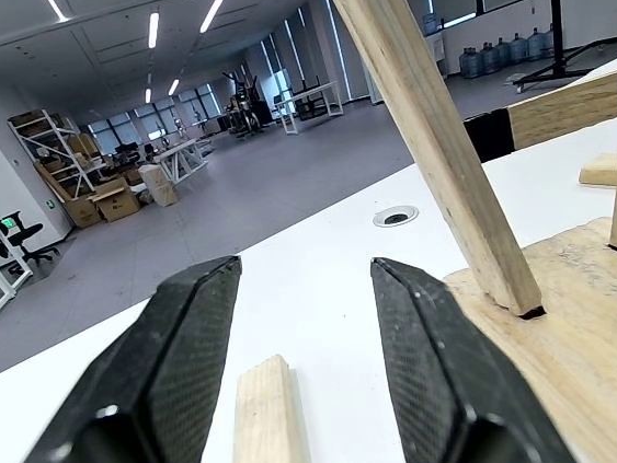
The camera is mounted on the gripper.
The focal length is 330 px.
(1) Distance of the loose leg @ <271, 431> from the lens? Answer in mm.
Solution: about 189 millimeters
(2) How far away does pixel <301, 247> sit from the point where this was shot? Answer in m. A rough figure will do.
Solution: about 0.44 meters
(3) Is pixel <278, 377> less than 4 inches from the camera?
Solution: no
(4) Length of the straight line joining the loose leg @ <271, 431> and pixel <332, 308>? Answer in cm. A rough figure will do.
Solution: about 13 centimeters
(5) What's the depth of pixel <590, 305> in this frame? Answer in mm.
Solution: about 187 millimeters
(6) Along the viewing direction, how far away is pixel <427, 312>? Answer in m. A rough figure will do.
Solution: about 0.07 meters
